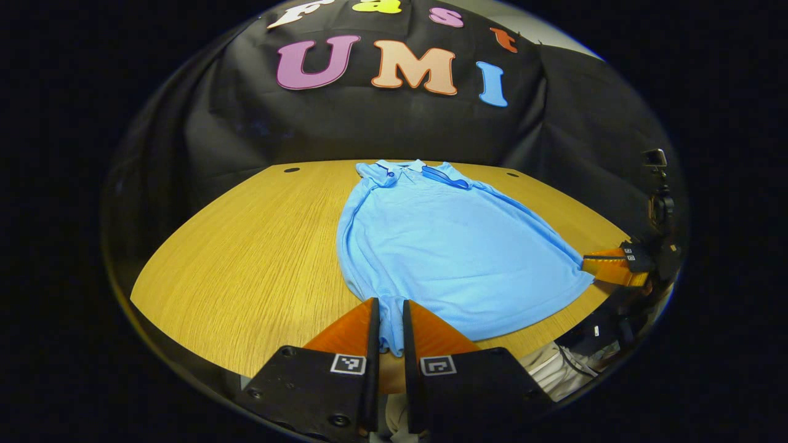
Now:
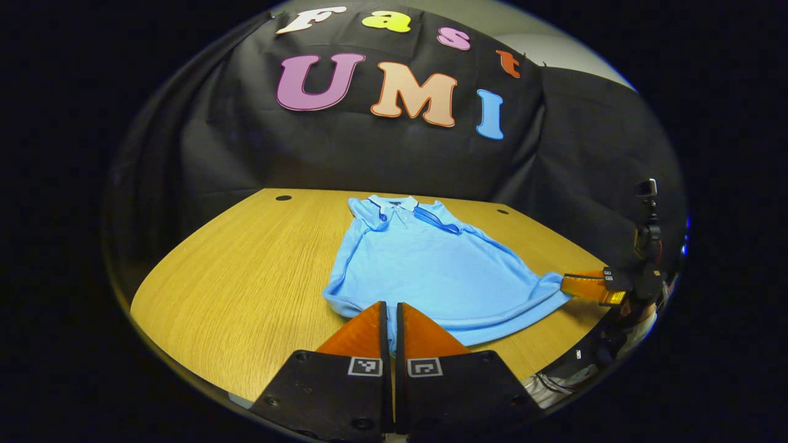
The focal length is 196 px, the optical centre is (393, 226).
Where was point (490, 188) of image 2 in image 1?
[498, 153]
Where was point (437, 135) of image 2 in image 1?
[440, 103]
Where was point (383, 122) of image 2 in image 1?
[385, 93]
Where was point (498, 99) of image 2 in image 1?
[499, 71]
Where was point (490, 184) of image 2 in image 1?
[498, 150]
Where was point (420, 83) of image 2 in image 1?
[418, 57]
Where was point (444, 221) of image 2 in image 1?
[453, 178]
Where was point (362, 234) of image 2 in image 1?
[370, 189]
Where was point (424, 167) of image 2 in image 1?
[430, 134]
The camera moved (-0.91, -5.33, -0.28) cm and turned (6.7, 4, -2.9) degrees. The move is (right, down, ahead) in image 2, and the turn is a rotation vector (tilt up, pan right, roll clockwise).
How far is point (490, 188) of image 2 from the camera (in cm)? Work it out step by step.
Match in image 1: (498, 153)
Lens distortion: too large to triangulate
Estimated depth ≈ 80.0 cm
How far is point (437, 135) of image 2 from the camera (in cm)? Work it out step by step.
Match in image 1: (440, 103)
Lens distortion: too large to triangulate
Estimated depth ≈ 66.8 cm
